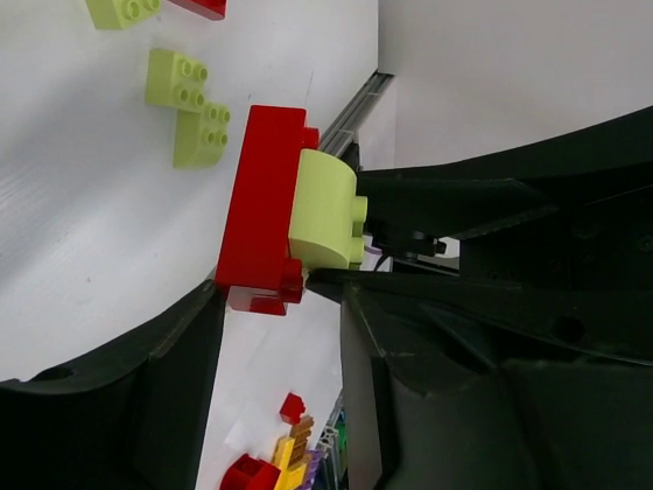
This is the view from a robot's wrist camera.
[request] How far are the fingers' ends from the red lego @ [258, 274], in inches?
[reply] 0.8 inches
